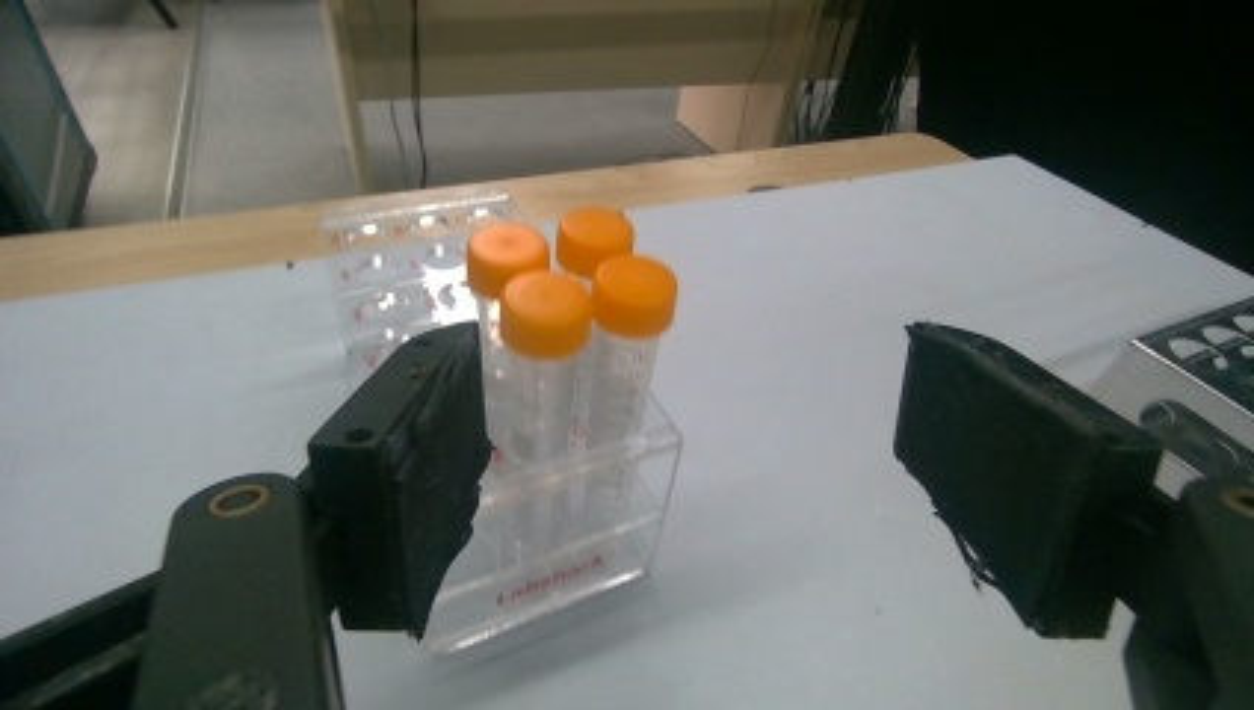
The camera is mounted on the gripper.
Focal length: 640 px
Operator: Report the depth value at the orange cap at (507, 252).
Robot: I'd estimate 159 millimetres.
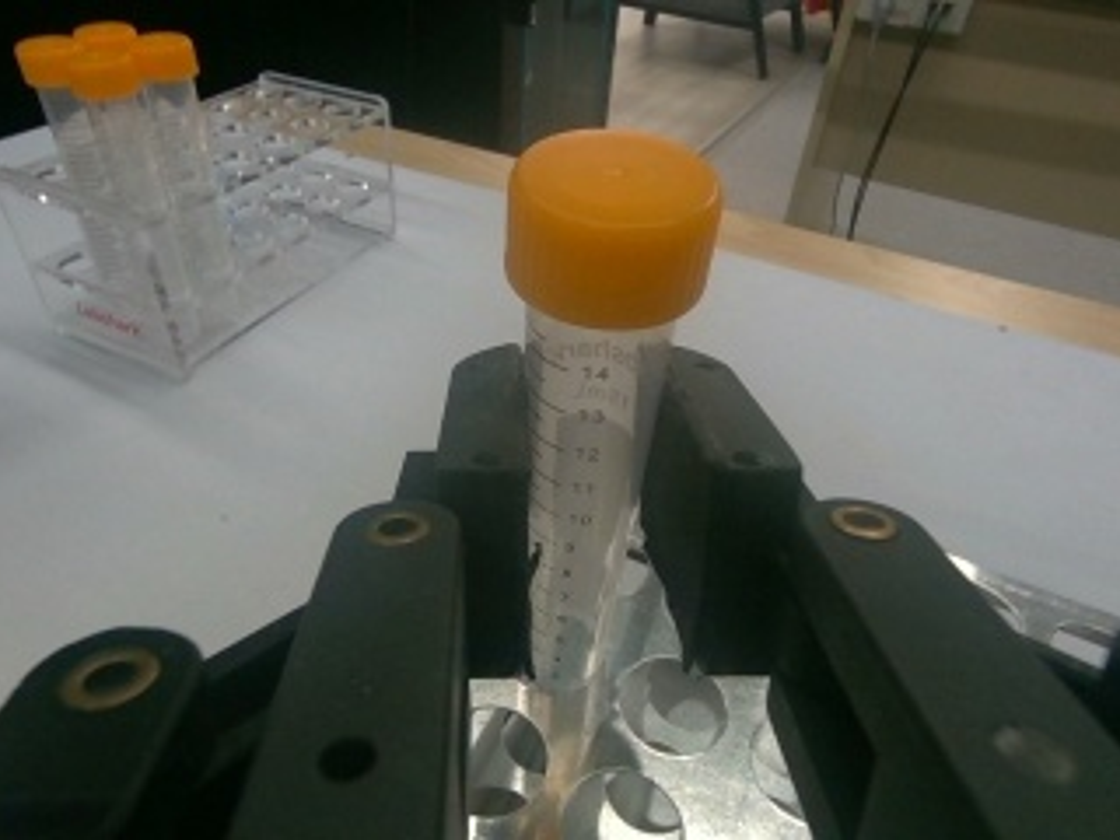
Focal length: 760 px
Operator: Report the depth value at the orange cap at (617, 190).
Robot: I'd estimate 63 millimetres.
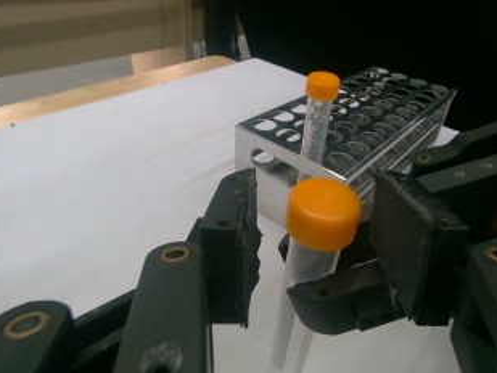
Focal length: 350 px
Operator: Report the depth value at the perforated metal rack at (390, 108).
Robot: I'd estimate 323 millimetres.
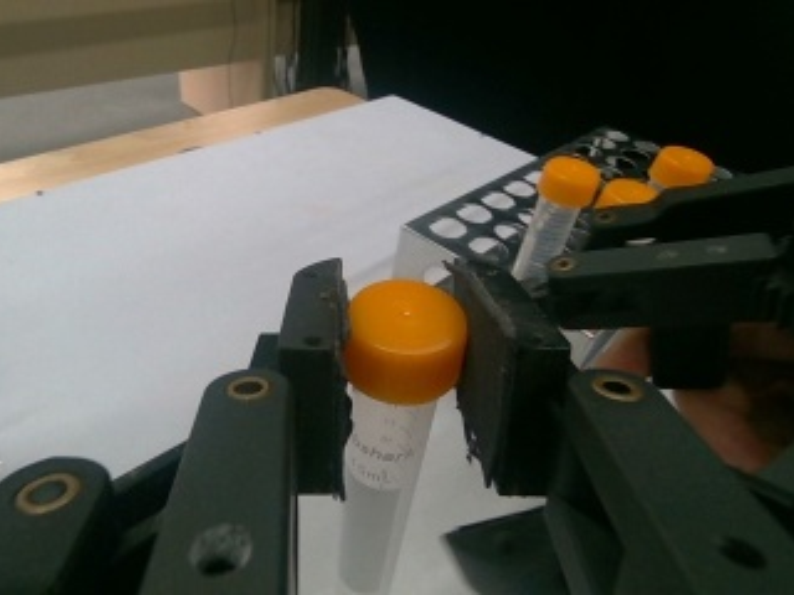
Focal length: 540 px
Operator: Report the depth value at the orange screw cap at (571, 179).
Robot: I'd estimate 202 millimetres.
